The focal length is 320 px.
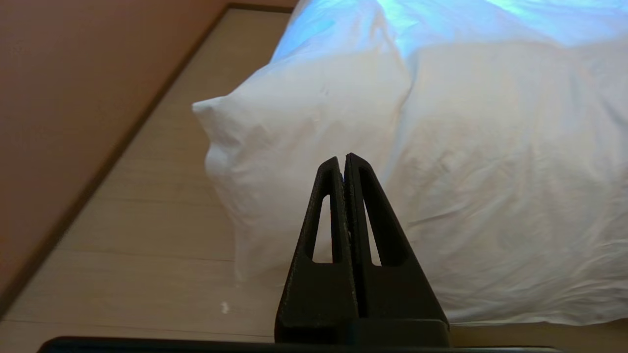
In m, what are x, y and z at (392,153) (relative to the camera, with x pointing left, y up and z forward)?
(-0.112, 0.043, 0.463)

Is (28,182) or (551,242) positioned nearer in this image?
(551,242)

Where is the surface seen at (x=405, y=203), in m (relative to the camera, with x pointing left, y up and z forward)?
(-0.138, -0.032, 0.488)

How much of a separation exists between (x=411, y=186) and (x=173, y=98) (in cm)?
130.5

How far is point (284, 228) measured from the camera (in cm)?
52.1

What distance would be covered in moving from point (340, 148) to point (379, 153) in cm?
5.8

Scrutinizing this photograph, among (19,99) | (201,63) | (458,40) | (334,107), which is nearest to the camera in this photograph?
(334,107)

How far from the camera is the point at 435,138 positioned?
18.14 inches

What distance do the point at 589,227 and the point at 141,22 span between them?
1.517 metres

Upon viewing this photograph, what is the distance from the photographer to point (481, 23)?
0.646 metres

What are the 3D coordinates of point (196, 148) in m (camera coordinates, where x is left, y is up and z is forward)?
(0.449, 0.130, 1.213)

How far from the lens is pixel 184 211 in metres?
1.007

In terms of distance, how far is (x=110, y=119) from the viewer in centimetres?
110.2

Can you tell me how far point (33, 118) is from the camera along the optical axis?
2.626ft

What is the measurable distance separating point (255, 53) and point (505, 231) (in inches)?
66.15

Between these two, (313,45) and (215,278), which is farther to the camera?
(215,278)

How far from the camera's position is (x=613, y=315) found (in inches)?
23.26

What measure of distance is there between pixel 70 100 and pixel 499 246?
3.742 ft

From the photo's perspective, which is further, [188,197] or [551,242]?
[188,197]

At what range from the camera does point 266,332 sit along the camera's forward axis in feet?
2.533

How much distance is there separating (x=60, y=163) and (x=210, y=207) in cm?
42.9

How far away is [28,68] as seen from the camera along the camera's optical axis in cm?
77.9

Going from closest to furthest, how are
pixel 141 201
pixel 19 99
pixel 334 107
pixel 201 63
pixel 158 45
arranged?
pixel 334 107 → pixel 19 99 → pixel 141 201 → pixel 158 45 → pixel 201 63
